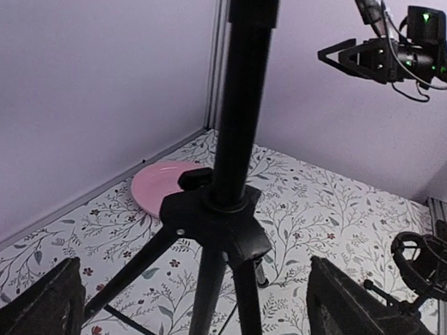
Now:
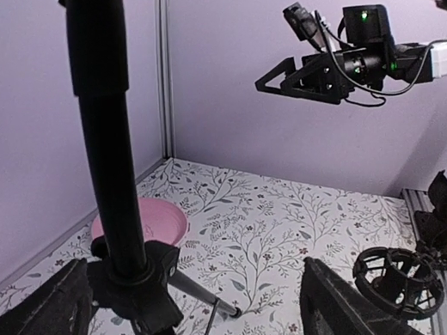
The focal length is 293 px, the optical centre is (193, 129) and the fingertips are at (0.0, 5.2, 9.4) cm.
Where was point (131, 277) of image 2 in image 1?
[228, 206]
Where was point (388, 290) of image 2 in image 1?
[421, 269]
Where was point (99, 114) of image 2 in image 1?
[251, 45]
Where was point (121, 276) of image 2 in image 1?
[219, 204]
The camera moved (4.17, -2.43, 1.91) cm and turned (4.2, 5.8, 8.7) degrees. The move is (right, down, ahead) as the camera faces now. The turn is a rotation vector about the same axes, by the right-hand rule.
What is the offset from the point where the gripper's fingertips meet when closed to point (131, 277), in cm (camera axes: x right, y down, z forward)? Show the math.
Same point in image 1: (228, 206)
Lens distortion: too large to triangulate
Depth: about 13.5 cm
Right of the camera: about -3.2 cm
Down from the camera: about 7.6 cm
Offset = (right, down, depth) - fingertips = (-3.2, 7.6, 13.5) - (0.0, 5.2, 9.4) = (-3.2, 2.4, 4.1) cm
Between the fingers? no
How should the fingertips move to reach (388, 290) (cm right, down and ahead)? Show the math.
Same point in image 1: (421, 269)
Lens distortion: too large to triangulate
Depth: about 18.3 cm
Right of the camera: about 16.4 cm
Down from the camera: about 13.6 cm
Offset = (right, down, depth) - fingertips = (16.4, 13.6, 18.3) - (0.0, 5.2, 9.4) = (16.4, 8.4, 8.9) cm
Between the fingers? no
